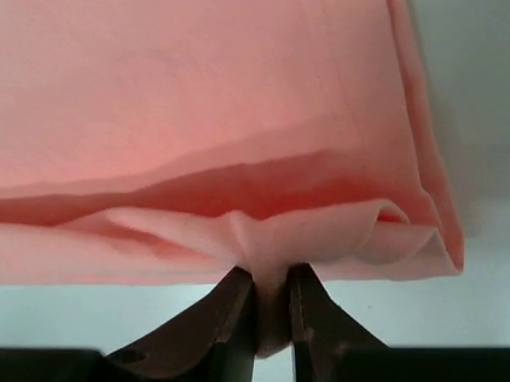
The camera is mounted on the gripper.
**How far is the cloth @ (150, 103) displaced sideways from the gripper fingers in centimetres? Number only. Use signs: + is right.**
-4.4

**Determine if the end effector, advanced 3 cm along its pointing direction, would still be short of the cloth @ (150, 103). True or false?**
True

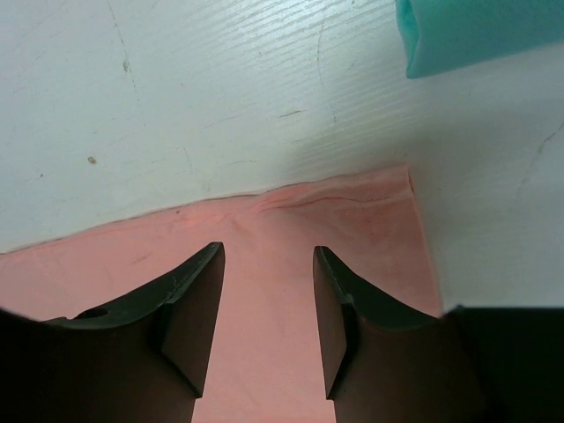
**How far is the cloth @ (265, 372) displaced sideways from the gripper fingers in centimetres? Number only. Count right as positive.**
-0.7

